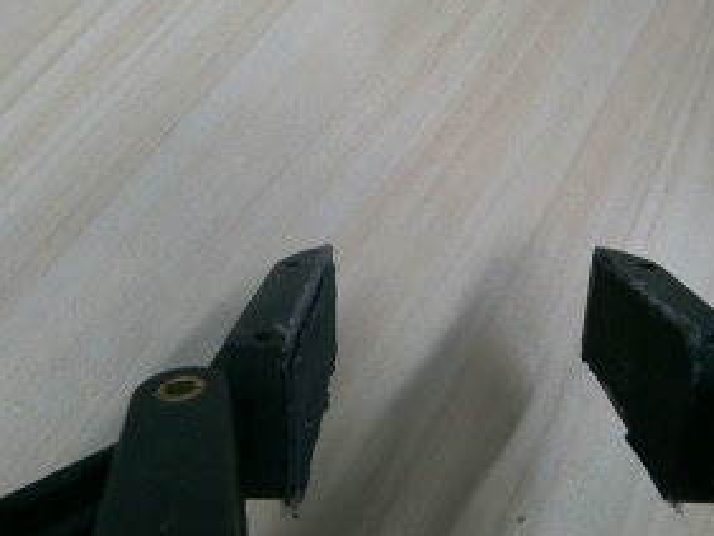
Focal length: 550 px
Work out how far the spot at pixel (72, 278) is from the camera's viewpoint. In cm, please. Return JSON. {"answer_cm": 12.0}
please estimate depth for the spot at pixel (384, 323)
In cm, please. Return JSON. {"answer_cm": 12.1}
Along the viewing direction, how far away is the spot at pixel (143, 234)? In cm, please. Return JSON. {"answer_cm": 12.3}
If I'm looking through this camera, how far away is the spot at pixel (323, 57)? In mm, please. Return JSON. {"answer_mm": 140}
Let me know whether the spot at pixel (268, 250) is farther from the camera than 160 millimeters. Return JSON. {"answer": false}
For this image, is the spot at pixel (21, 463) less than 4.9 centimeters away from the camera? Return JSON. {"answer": false}
